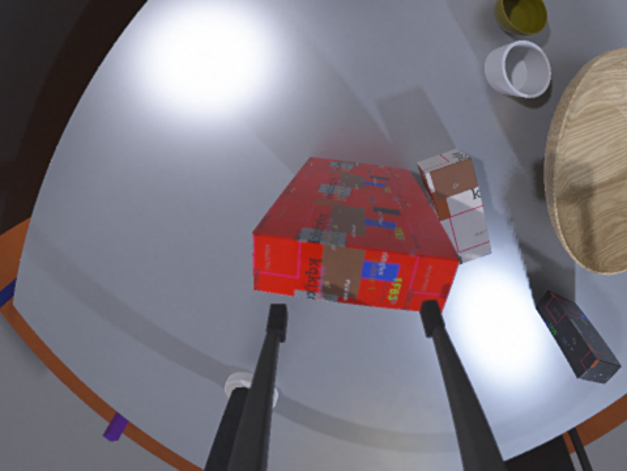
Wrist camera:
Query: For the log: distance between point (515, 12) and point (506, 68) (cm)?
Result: 6.3
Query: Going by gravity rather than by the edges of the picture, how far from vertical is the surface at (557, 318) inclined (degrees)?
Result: 0
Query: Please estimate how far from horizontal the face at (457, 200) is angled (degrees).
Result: 0
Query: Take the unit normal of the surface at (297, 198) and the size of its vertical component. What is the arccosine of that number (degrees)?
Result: 90
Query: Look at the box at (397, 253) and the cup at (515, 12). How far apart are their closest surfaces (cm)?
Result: 17.0
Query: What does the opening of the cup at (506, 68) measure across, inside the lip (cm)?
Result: 4.6
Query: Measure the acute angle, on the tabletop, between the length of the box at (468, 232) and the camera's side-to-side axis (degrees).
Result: 65
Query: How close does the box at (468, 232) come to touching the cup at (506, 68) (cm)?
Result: 7.2
